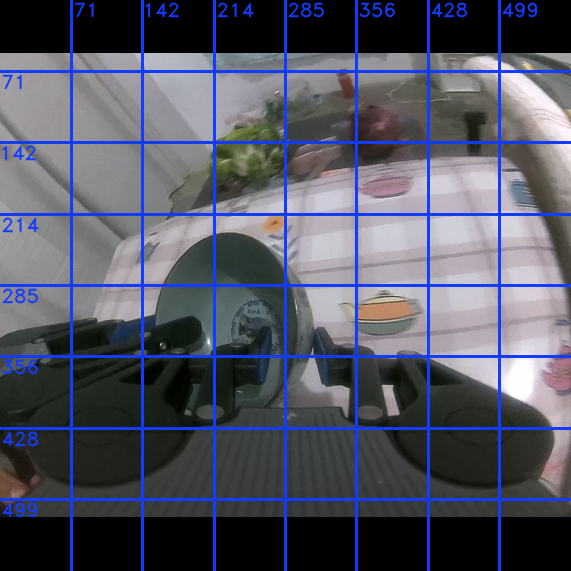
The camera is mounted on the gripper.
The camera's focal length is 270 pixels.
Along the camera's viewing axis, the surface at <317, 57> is 49.9 in out.
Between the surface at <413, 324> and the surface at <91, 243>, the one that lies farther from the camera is the surface at <91, 243>.
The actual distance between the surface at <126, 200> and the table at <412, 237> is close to 59.1 in.
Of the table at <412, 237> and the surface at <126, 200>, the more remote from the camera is the surface at <126, 200>.
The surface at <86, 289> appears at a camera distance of 43.0 in.
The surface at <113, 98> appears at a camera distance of 41.0 in.
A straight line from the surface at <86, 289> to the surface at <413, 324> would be 55.8 in long.
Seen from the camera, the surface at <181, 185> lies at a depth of 63.8 in.
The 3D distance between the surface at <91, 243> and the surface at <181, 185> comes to 29.6 in.
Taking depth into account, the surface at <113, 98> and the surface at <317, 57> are 51.2 in apart.
